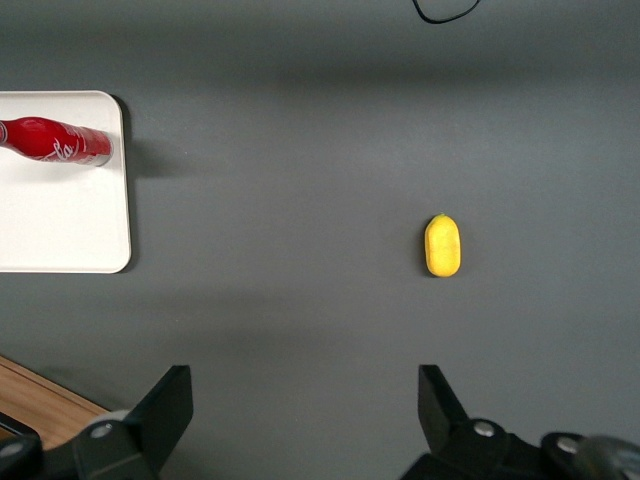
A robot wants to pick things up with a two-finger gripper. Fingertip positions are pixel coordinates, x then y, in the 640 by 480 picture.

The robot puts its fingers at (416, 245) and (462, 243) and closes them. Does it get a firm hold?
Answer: Yes

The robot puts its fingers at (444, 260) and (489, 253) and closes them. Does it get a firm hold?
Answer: No

